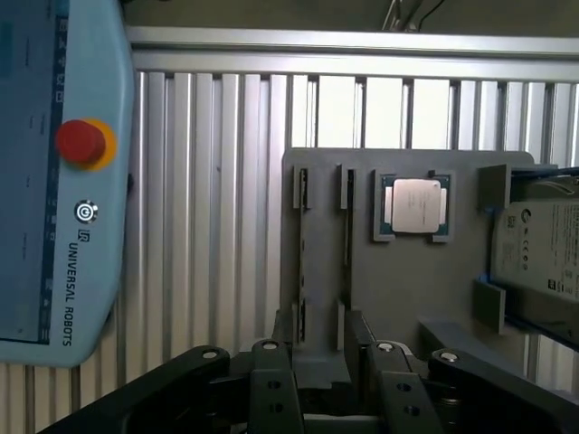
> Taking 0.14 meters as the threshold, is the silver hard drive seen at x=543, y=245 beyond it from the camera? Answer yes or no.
yes
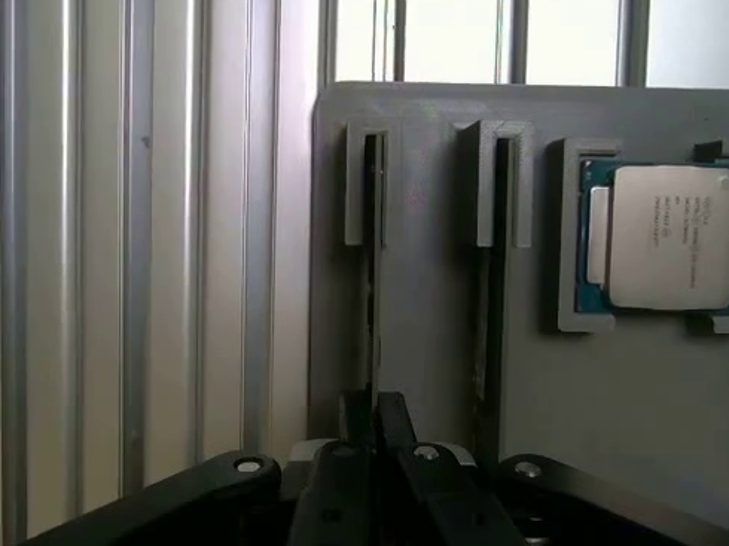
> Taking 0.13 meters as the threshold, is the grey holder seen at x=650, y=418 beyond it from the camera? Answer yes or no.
yes
